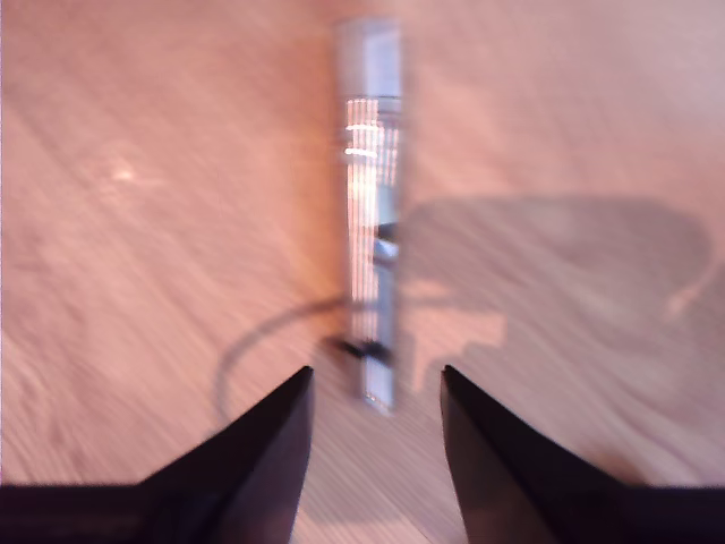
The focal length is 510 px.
Q1. Pixel [193, 138] — depth (millimeters)? No need to be exact. Return JSON.
A1. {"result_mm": 161}

Q2. Along the viewing direction, how far away is pixel [424, 215] (millimeters)? No need to be exact. Return JSON.
A2. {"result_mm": 170}

Q3. I want to know how far pixel [164, 304] is from the camera. Give it in millimeters. No need to be exact. Return JSON.
A3. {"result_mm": 164}

